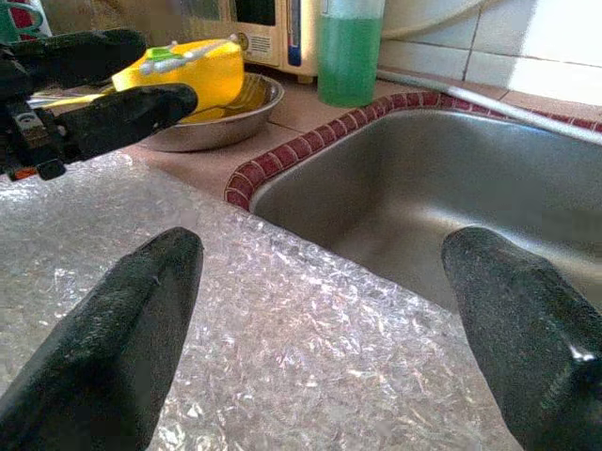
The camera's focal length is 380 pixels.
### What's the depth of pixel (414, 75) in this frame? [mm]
The camera is 497 millimeters from pixel (414, 75).

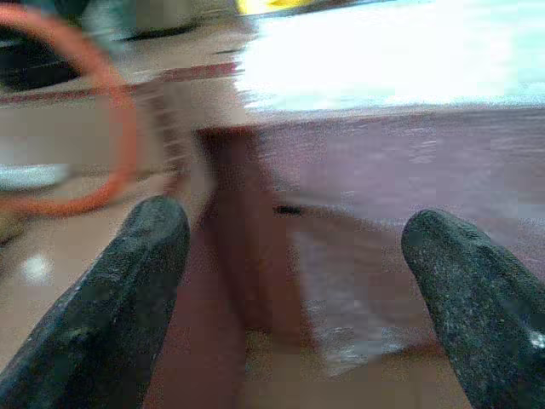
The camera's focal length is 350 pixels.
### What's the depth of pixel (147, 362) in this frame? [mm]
The camera is 72 millimeters from pixel (147, 362).

